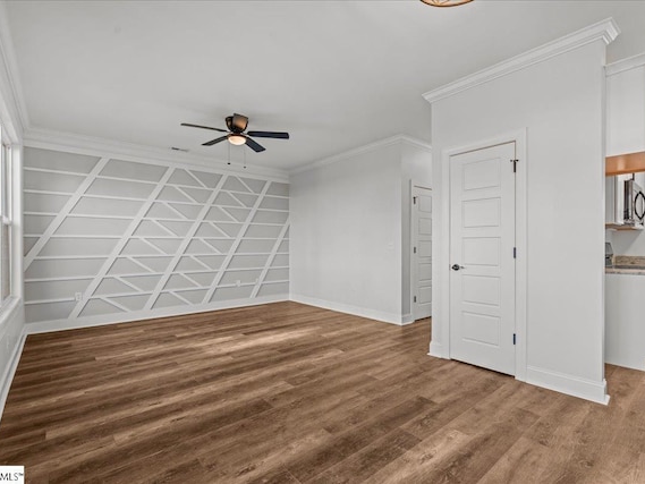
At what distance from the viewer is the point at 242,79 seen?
3599mm

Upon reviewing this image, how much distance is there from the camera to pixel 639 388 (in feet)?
9.48

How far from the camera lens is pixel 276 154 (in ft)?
21.0

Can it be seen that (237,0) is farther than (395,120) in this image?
No

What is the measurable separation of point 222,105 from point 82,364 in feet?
10.8

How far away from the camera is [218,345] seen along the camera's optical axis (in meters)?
4.35

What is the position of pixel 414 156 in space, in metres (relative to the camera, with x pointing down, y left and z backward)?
(-1.40, -1.52, -5.63)

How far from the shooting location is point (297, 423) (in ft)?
7.87

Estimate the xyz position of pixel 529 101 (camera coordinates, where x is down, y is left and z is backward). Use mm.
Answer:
(-1283, -1896, -3083)

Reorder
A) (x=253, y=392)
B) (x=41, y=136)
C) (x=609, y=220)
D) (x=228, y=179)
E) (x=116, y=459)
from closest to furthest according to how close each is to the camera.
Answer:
(x=116, y=459)
(x=253, y=392)
(x=609, y=220)
(x=41, y=136)
(x=228, y=179)

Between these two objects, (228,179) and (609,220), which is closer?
(609,220)

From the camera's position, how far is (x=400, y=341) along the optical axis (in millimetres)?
4351

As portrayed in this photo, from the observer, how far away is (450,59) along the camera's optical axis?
3149mm

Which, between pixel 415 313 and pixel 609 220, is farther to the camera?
pixel 415 313

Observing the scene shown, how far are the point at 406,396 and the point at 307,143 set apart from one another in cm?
426

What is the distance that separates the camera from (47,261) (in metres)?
5.19

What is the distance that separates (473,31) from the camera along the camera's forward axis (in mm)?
2733

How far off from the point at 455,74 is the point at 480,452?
3.28 metres

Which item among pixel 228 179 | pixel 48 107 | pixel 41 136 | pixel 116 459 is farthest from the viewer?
pixel 228 179

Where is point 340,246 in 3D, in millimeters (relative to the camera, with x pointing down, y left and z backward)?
(89, -348, -6509)

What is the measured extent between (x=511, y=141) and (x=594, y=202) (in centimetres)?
90

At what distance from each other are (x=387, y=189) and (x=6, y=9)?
4.62 meters

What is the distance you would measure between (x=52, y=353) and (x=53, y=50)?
10.6 ft
